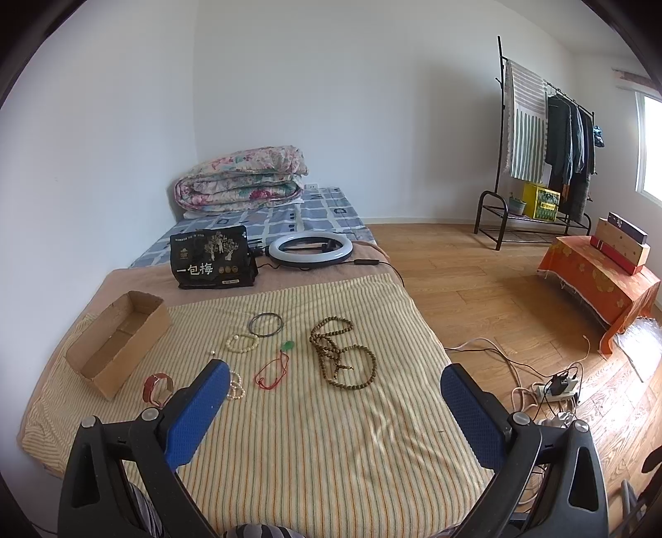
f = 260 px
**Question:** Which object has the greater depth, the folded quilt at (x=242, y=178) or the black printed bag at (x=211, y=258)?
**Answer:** The folded quilt lies farther out.

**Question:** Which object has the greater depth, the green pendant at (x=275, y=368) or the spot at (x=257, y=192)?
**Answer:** The spot at (x=257, y=192) lies farther out.

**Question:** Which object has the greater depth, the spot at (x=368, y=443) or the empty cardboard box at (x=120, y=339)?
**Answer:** The empty cardboard box at (x=120, y=339) lies farther out.

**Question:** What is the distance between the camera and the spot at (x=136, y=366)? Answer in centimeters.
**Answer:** Roughly 38.6 centimeters.

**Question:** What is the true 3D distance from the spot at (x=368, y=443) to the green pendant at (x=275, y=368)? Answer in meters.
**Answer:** About 0.197 meters.

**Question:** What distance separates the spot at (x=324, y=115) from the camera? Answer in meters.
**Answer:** Approximately 1.460 meters.

